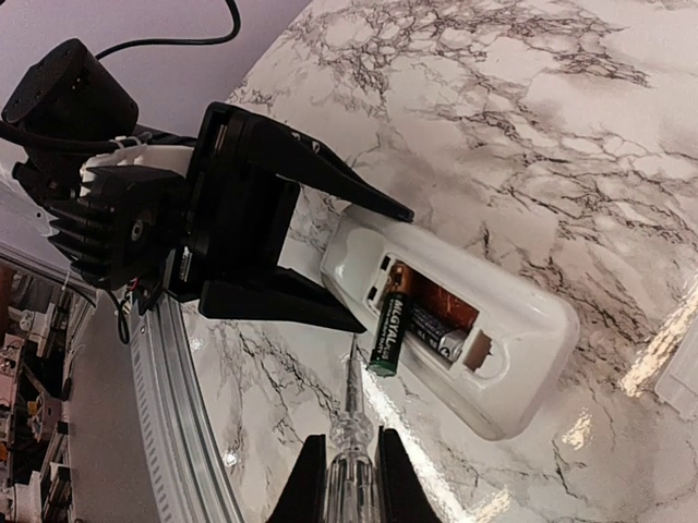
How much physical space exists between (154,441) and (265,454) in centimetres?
18.4

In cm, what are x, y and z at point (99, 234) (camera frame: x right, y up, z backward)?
(-6.6, 0.7, -8.9)

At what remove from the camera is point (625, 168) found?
14.7 centimetres

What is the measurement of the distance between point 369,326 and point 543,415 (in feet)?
0.29

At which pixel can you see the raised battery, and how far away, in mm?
[389, 327], 126 mm

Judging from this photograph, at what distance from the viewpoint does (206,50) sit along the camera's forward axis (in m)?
0.55

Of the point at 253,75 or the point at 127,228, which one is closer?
the point at 127,228

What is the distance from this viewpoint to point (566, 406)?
13.2cm

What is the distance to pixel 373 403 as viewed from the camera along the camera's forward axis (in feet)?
0.64

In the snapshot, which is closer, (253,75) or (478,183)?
(478,183)

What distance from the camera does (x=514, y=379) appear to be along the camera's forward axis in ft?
0.31

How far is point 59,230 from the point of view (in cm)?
8.8

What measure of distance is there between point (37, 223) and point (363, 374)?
0.41 m

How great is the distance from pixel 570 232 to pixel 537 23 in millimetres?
173

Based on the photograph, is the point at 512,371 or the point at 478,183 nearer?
the point at 512,371

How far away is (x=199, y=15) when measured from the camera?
1.669 ft

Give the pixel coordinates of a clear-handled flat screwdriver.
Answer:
(350, 421)

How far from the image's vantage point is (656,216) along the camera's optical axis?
13.1 centimetres

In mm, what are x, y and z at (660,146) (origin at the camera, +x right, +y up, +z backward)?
(161, 57, -136)
